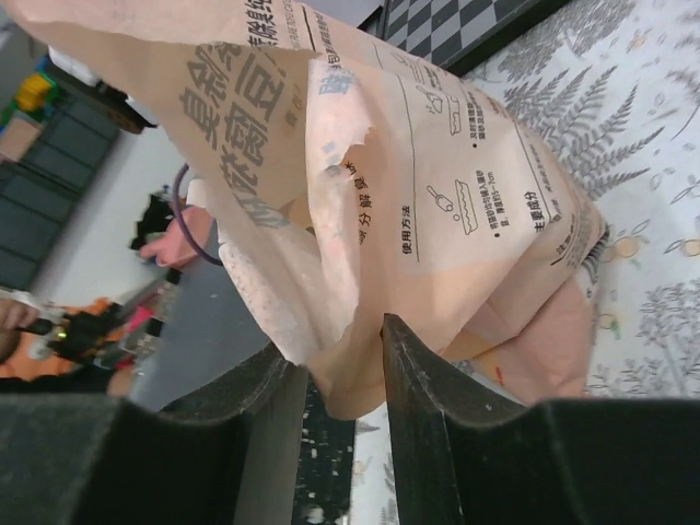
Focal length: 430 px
<question>Please say whether the bag at (453, 224) lies to the right of the robot's hand. Yes or no?</question>
<answer>Yes</answer>
<question>Robot self-check: advance 2.9 inches in gripper direction; still short of the bag at (453, 224)? Yes or no?</question>
<answer>No</answer>
